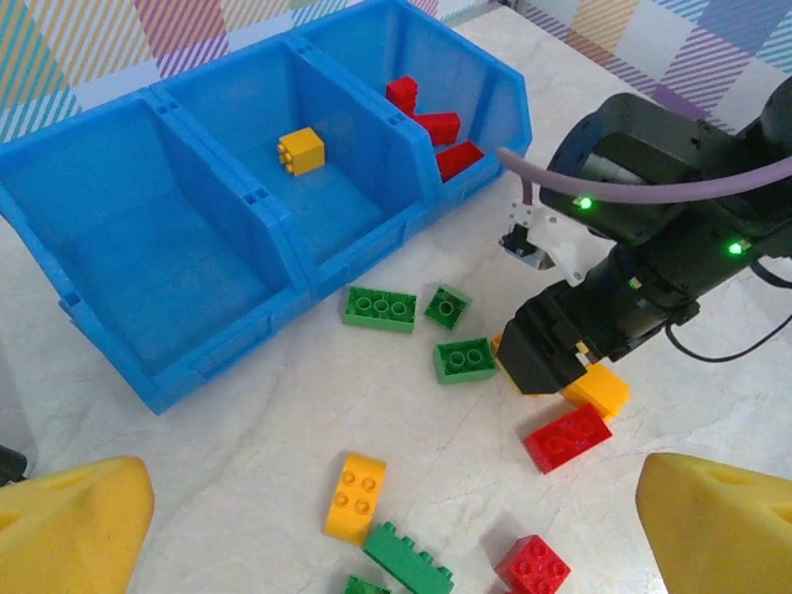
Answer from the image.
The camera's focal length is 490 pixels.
Say left or right: where is the red lego seen at 578,430 relative to the gripper in the picture?
Answer:
right
For the green brick seen at 380,309, the stationary target, which direction must the red lego seen at 578,430 be moved horizontally in the image?
Answer:
left
Relative to the yellow brick seen at 353,506, which way is the red lego seen at 578,430 in the photo: right or left?
Answer:
right
Vertically in the image, from the green brick seen at 380,309 to the red lego seen at 578,430: up or down?
Answer:
down
To widen the gap from the yellow brick seen at 353,506, which vertical direction should the gripper move in the picture?
Answer:
up
